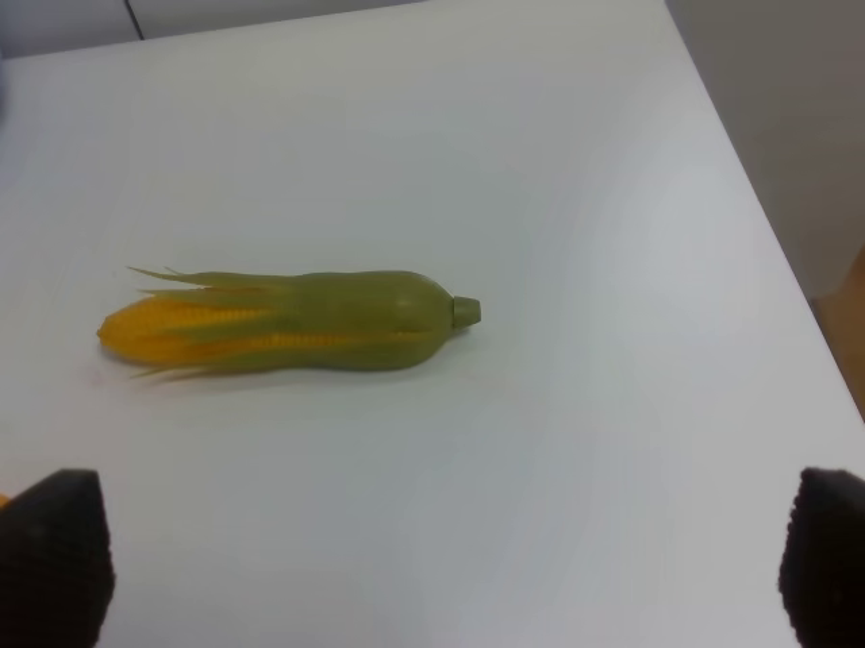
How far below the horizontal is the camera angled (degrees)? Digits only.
54
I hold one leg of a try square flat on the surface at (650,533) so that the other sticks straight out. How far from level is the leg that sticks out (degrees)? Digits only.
90
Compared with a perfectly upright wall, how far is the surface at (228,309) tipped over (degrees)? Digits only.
77
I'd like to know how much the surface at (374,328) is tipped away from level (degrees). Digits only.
56
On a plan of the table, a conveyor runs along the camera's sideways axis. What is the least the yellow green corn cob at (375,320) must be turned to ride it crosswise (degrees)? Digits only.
83
